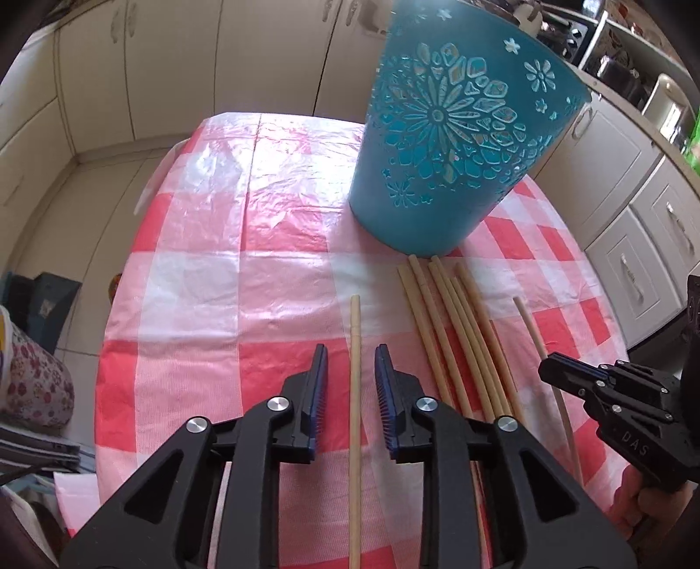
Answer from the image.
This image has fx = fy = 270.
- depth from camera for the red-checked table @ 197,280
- The depth is 132mm.
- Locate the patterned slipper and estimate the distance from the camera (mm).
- I don't see any patterned slipper in this image.
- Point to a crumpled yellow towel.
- This image doesn't seem to have a crumpled yellow towel in it.
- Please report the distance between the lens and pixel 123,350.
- Estimated at 98mm.
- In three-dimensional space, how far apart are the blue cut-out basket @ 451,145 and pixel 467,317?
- That's roughly 109mm.
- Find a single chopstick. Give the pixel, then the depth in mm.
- 355,350, 137mm
